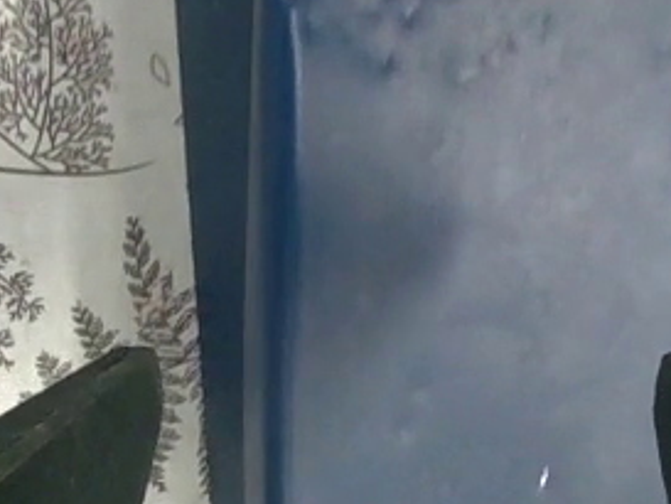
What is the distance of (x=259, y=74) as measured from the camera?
160 mm

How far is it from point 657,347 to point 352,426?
2.28 inches

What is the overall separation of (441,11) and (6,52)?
9.0 centimetres

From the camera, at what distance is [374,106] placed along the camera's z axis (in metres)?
0.162

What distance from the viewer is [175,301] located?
0.760 feet

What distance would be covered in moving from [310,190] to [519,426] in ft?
0.198

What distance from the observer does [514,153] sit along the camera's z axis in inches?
6.69

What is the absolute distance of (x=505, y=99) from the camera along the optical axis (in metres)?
0.166

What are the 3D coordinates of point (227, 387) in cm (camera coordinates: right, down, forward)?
(-1.9, 2.4, 19.2)

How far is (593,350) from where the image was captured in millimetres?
187

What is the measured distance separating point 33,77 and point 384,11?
0.270ft

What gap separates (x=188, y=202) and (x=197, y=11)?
0.048 m

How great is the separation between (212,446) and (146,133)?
66 mm

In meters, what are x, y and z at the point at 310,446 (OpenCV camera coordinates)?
(-0.004, 0.033, 0.179)

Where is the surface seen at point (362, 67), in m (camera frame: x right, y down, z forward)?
(0.004, -0.028, 0.160)

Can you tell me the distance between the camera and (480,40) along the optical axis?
16.2 centimetres

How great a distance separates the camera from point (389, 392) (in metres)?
0.180

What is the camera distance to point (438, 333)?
178 mm
